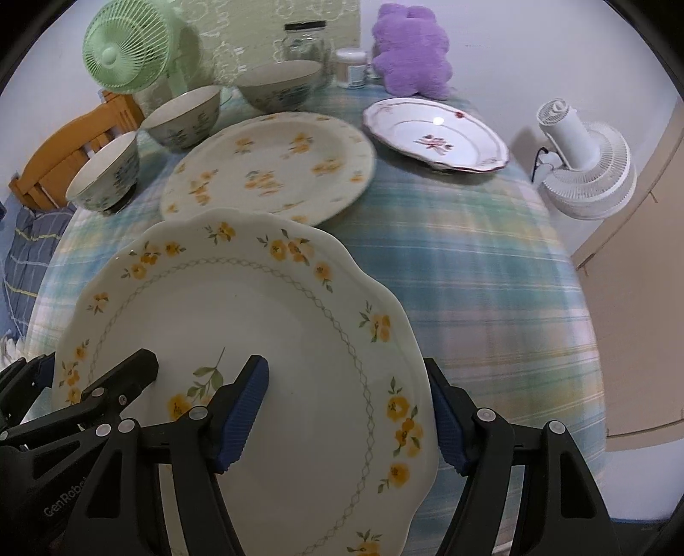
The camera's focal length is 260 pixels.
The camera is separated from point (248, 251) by 131mm.
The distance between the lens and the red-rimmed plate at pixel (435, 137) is 279mm.
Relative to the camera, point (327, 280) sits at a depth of 119mm.
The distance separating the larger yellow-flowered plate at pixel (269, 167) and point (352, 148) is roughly 91mm.
